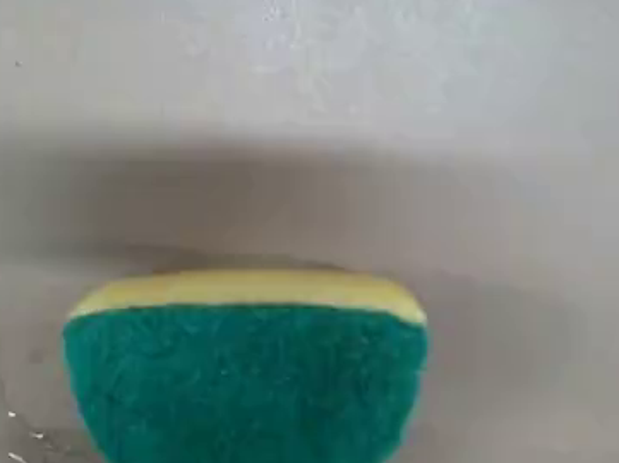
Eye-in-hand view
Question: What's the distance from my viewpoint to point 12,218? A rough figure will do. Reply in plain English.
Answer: Point 12,218 is at a depth of 17 centimetres.

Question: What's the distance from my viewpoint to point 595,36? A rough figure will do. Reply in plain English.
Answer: Point 595,36 is at a depth of 17 centimetres.

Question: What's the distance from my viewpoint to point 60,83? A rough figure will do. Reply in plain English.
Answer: Point 60,83 is at a depth of 17 centimetres.

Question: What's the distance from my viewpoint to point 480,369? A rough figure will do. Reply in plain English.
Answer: Point 480,369 is at a depth of 19 centimetres.

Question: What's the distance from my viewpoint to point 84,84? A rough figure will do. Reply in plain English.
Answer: Point 84,84 is at a depth of 17 centimetres.

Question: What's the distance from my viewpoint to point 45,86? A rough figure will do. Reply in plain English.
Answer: Point 45,86 is at a depth of 17 centimetres.

